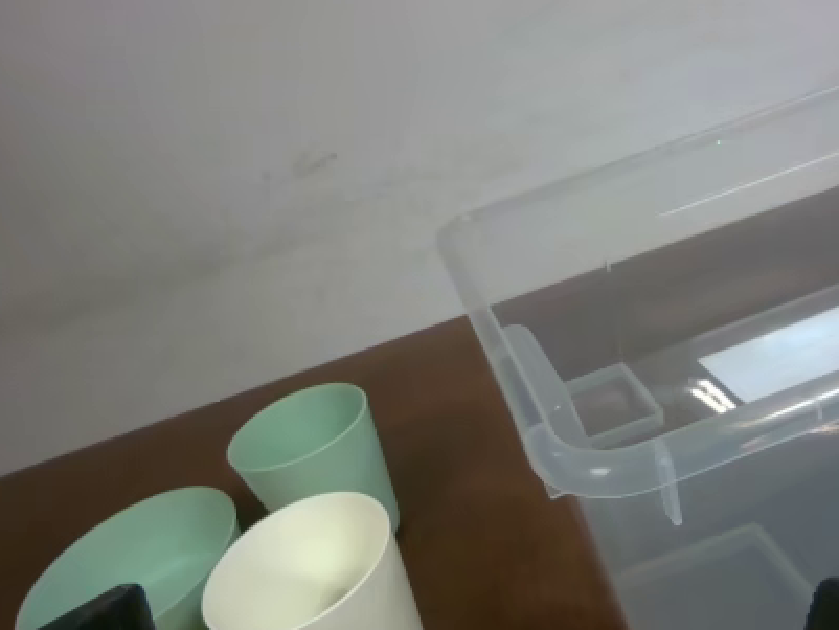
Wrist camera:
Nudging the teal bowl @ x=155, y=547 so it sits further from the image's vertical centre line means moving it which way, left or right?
Left
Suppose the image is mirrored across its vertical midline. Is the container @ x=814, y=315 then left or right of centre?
Left
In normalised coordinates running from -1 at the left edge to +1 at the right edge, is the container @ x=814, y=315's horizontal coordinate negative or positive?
Positive
